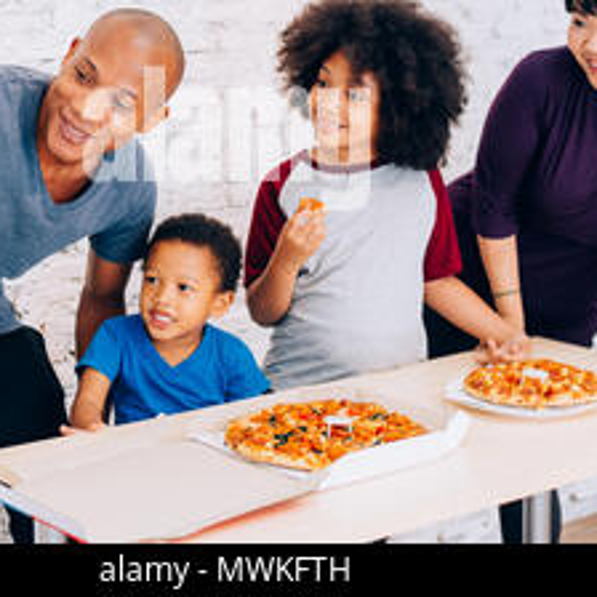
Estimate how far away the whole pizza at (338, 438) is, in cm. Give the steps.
Endpoints: (223, 443), (423, 425)
Actual size ≈ 28.3 cm
Apparent size = sqrt((423 - 223)^2 + (443 - 425)^2) = 201 px
Focal length ≈ 1330 px
Depth = focal length * actual size / apparent size = 1330 * 28.3 / 201 = 187.3 cm
